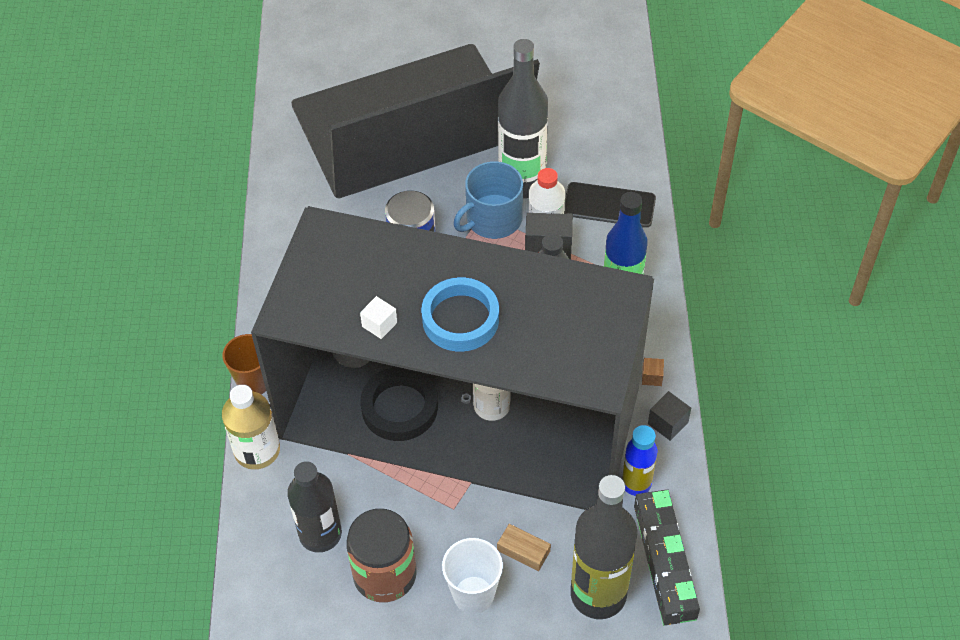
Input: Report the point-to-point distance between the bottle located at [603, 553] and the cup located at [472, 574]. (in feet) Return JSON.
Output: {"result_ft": 0.8}
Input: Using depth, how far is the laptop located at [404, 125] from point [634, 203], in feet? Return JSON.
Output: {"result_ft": 1.3}
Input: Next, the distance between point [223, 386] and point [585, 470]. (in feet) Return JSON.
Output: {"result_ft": 4.6}
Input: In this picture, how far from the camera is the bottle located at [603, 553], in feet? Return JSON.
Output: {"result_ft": 5.7}
